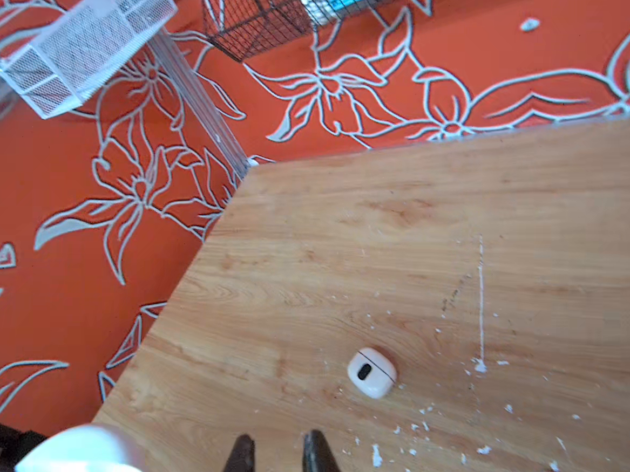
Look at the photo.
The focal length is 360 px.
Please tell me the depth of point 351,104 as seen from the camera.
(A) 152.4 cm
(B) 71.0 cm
B
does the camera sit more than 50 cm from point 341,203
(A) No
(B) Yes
B
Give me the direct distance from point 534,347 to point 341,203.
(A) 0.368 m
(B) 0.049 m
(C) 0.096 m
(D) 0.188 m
A
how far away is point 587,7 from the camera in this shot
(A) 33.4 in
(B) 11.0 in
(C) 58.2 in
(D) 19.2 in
D
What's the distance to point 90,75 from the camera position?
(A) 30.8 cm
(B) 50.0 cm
B
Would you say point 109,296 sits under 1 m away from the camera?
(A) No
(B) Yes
B
